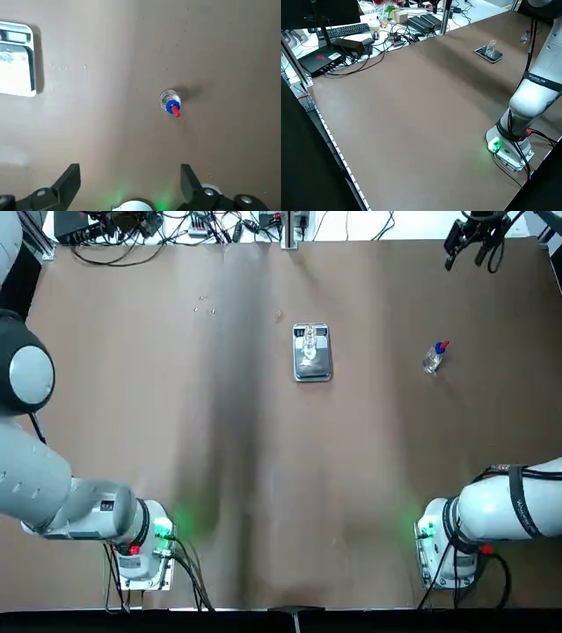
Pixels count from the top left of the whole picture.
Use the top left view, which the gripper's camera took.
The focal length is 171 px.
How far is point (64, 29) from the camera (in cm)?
48.5
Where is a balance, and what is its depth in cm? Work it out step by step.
Location: (17, 63)
Endpoints: (18, 23), (18, 95)
Apparent size = 95 - 23 = 72 px
Real size: about 20.8 cm
Depth = focal length * real size / apparent size = 171 * 20.8 / 72 = 49.4 cm
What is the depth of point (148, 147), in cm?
59.2
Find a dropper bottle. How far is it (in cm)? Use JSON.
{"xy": [169, 103], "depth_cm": 43.1}
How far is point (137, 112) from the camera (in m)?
0.554
